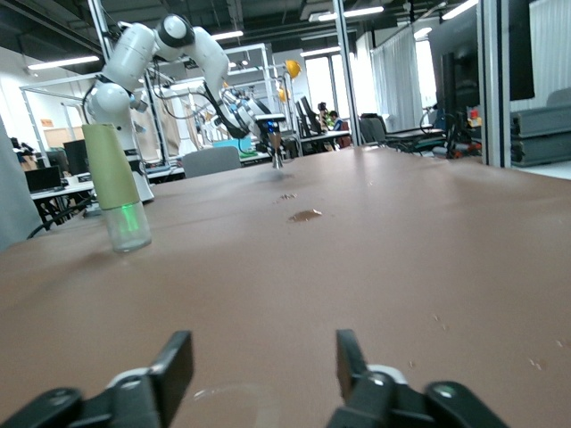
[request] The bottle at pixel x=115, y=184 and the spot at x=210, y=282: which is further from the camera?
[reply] I'd go with the bottle at pixel x=115, y=184.
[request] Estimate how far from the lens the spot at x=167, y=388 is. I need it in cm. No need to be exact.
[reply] Around 12 cm.
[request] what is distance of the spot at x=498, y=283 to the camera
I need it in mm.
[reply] Roughly 314 mm.
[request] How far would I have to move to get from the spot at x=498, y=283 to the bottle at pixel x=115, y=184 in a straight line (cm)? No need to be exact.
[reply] approx 59 cm
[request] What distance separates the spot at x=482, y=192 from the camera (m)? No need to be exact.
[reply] Around 0.60 m.
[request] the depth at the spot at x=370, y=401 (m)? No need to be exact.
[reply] It's roughly 0.10 m from the lens.
